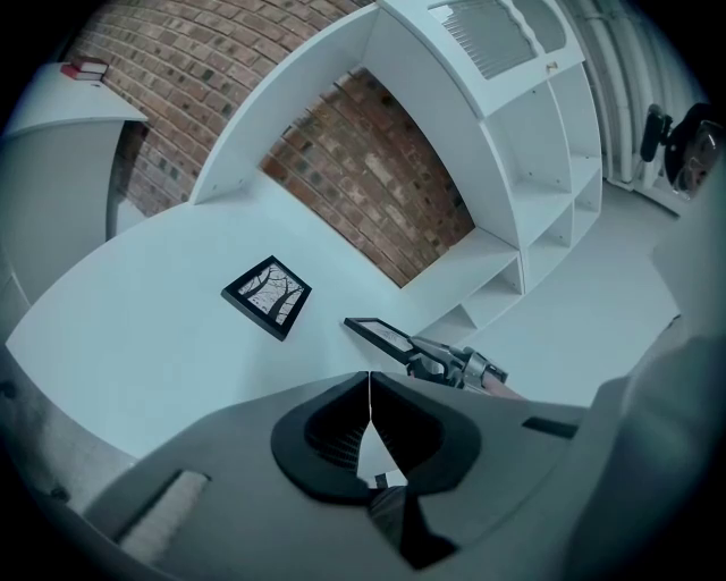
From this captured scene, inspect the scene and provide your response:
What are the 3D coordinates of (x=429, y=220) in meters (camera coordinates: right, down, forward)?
(0.257, -0.286, 0.645)

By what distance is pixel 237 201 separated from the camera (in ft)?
1.15

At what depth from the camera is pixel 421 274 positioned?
698 millimetres

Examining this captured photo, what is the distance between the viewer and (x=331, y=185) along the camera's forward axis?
516 mm

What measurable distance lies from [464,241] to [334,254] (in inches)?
20.01

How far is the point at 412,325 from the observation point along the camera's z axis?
0.60 m

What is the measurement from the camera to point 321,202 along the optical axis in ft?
1.79

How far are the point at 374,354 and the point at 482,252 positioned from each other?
50.1 cm

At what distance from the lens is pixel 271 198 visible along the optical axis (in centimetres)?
43.6

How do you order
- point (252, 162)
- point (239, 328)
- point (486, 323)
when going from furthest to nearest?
1. point (486, 323)
2. point (252, 162)
3. point (239, 328)

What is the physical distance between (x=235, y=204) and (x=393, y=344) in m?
0.48

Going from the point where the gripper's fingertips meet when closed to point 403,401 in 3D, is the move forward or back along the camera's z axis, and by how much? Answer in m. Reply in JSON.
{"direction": "back", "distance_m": 0.037}

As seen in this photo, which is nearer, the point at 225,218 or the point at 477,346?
the point at 225,218

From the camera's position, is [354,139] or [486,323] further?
[486,323]

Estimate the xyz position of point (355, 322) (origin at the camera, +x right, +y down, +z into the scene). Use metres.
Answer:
(-0.020, 0.063, 0.331)

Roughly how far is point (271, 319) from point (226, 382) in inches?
4.25

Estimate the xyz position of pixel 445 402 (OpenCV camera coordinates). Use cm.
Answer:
(3.4, 4.8, 6.3)

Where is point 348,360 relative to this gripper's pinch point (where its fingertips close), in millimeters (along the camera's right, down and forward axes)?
(-41, 82, 209)

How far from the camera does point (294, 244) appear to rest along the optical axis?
44.3cm

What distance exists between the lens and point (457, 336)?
0.69m

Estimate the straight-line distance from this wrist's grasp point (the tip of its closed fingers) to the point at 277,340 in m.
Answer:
0.18

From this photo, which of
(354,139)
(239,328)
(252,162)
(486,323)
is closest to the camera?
(239,328)

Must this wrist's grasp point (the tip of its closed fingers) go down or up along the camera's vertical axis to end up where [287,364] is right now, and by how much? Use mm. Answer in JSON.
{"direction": "down", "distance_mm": 50}

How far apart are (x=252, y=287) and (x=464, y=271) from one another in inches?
23.96

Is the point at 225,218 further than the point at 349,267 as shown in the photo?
No

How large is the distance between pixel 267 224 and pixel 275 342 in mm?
330

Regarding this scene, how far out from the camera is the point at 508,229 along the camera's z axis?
1.349 feet
